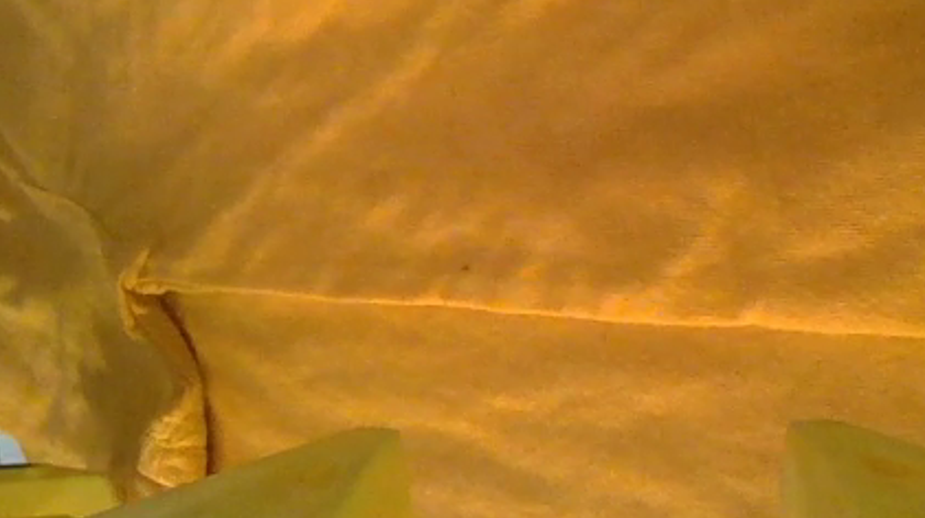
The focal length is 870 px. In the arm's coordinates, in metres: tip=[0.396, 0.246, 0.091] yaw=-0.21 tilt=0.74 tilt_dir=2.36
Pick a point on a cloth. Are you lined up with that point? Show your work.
Cloth: at (807, 69)
Where the gripper would land if lowered straight down: (838, 321)
Error right in the image ≈ -0.006 m
Error up in the image ≈ 0.043 m
Image right, in the arm's axes = (cos(yaw), sin(yaw)) = (cos(-0.21), sin(-0.21)) = (0.978, -0.208)
Image up, in the arm's axes = (-sin(yaw), cos(yaw)) = (0.208, 0.978)
Move = error right · image right + error up · image up = -0.006 · (0.978, -0.208) + 0.043 · (0.208, 0.978) = (0.003, 0.043) m
Goal = tip + move = (0.396, 0.246) + (0.003, 0.043) = (0.399, 0.289) m
Length of the move = √(0.003² + 0.043²) = 0.043 m
Lined up (within 0.02 m)? 0.043 ≥ 0.02, so no
